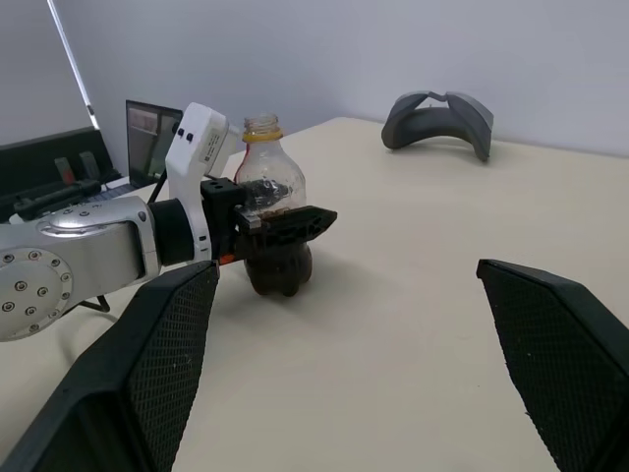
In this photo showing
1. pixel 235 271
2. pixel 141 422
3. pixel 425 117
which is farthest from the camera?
pixel 425 117

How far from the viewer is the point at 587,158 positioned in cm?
51.7

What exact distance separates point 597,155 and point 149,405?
0.633m

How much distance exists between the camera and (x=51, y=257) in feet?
0.724

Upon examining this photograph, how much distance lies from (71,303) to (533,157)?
57.4 centimetres

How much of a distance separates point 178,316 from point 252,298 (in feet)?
0.905

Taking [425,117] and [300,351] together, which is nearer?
[300,351]

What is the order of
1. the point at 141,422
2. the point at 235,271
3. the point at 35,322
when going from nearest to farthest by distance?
the point at 141,422 → the point at 35,322 → the point at 235,271

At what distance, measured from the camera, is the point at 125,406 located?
0.185 feet

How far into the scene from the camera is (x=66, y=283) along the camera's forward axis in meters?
0.229

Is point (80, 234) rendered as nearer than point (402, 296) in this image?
Yes

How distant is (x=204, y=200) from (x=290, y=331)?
0.120m

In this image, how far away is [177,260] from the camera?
0.277m

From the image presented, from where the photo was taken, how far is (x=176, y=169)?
0.267 m

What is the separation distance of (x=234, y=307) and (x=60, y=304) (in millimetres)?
139

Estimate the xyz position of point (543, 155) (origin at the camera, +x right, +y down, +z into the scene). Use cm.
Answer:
(33.3, -11.4, 54.6)

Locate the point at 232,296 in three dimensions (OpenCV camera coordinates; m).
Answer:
(-0.068, 0.054, 0.353)

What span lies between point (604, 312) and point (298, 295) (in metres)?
0.284

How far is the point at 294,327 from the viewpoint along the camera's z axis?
0.309 meters

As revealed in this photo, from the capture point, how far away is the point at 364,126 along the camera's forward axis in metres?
0.768

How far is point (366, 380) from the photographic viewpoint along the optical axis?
0.259 meters

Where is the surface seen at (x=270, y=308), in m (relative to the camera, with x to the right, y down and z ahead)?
(-0.032, 0.061, 0.333)
